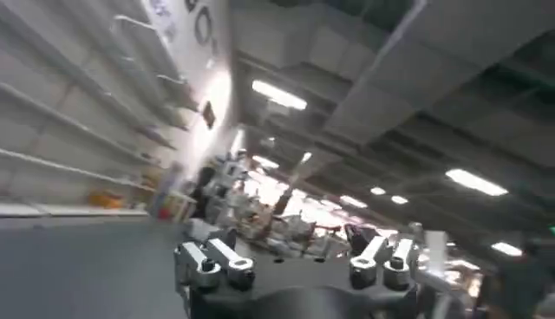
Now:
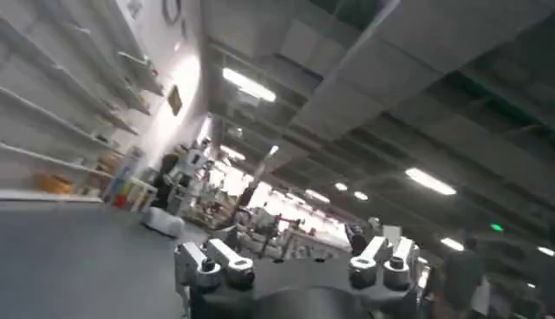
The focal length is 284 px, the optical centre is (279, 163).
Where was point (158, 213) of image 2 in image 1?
[198, 224]
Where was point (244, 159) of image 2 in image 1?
[277, 167]
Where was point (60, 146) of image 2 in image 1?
[110, 165]
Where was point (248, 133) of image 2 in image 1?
[280, 142]
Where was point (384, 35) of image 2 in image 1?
[415, 35]
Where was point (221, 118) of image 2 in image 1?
[253, 129]
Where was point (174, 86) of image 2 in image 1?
[207, 101]
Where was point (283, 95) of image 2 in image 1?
[313, 103]
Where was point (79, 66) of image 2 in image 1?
[124, 91]
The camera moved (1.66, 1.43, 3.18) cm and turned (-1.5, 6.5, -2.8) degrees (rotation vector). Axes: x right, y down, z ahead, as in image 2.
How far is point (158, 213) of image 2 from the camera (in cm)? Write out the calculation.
Match in image 1: (198, 224)
Lens distortion: small
Corrected for the turn = (198, 224) rotated by (1.5, -6.5, 2.8) degrees = (160, 214)
Disparity in x = 160 − 158 = 2 px, too small to triangulate
Estimated depth ≈ 395.9 cm
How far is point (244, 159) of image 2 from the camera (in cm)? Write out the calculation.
Match in image 1: (277, 167)
Lens distortion: small
Corrected for the turn = (277, 167) rotated by (1.5, -6.5, 2.8) degrees = (245, 159)
Disparity in x = 245 − 244 = 1 px, too small to triangulate
Estimated depth ≈ 870.5 cm
